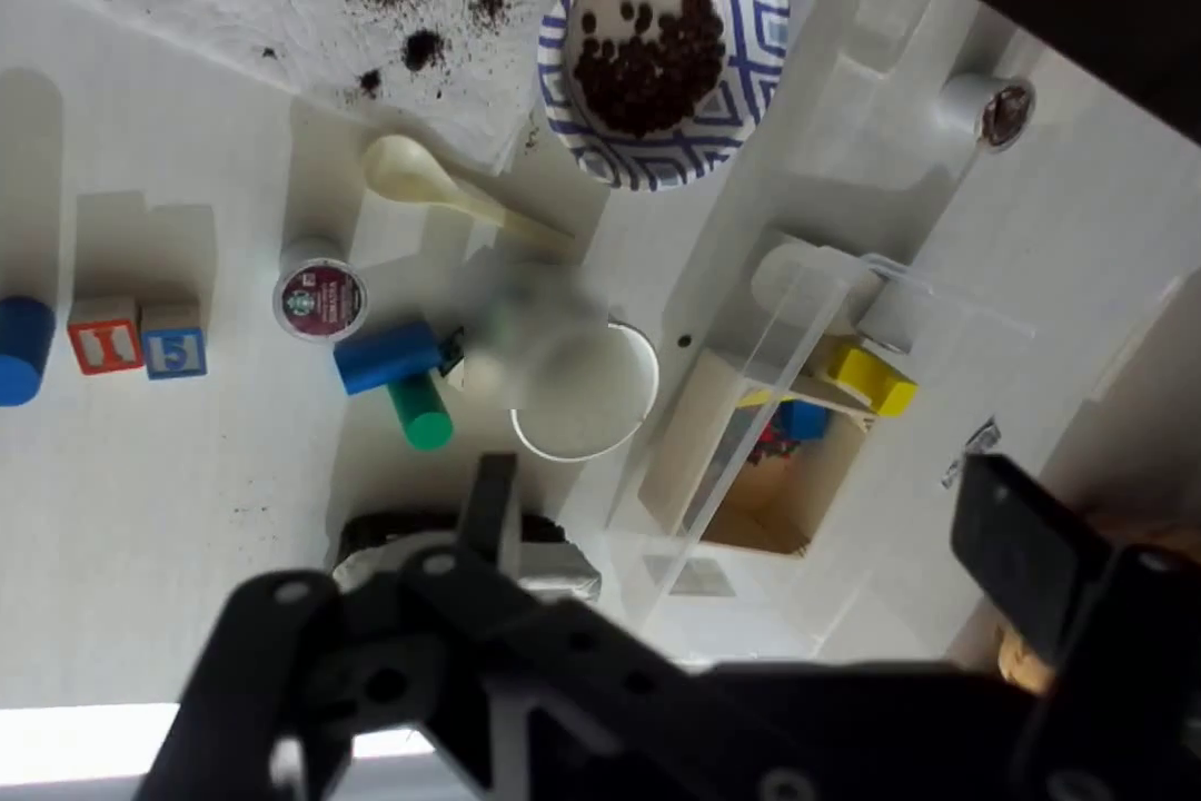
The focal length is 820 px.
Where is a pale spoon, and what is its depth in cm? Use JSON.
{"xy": [419, 177], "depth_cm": 45.7}
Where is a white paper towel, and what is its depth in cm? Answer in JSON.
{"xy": [230, 35], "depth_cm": 39.6}
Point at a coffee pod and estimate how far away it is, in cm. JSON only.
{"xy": [319, 300], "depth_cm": 43.5}
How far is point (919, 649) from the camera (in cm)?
98.5
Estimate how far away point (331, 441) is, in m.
0.54
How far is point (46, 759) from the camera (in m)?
0.59
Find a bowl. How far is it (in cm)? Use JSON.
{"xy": [753, 79], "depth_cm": 47.5}
